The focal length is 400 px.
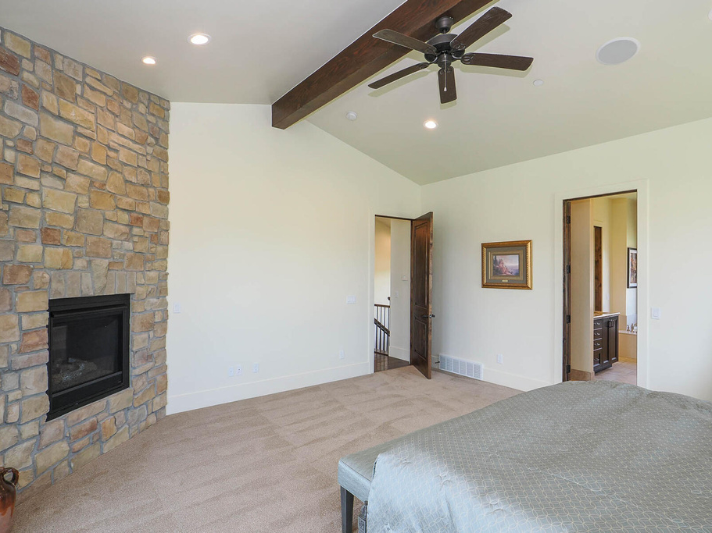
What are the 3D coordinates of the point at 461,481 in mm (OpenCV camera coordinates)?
(394, 799, 1483)

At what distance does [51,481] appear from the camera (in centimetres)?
273

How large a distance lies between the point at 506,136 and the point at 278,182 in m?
2.68

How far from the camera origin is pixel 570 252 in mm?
5113

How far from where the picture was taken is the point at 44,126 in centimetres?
277

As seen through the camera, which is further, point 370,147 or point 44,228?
point 370,147

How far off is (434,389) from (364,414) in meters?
1.25

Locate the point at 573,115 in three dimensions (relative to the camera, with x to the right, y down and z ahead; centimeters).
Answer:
(211, -147, 386)

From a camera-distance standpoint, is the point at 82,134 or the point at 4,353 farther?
the point at 82,134

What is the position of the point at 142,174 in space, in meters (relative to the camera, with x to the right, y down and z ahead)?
(-1.97, -0.85, 3.72)

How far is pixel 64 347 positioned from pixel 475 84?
405cm

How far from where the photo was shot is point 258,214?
4.67 meters

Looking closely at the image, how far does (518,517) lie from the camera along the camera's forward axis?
1.28 meters

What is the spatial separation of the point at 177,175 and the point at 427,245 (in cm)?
319

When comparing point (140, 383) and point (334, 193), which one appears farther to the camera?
point (334, 193)

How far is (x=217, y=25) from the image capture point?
111 inches

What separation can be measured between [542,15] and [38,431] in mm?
4394

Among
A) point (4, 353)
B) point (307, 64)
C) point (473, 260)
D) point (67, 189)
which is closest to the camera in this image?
point (4, 353)

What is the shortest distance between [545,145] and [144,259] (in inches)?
173

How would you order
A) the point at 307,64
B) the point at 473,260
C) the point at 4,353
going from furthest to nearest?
the point at 473,260 > the point at 307,64 > the point at 4,353

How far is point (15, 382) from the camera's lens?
2556mm

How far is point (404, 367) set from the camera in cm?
608

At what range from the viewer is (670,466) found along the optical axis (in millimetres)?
1563
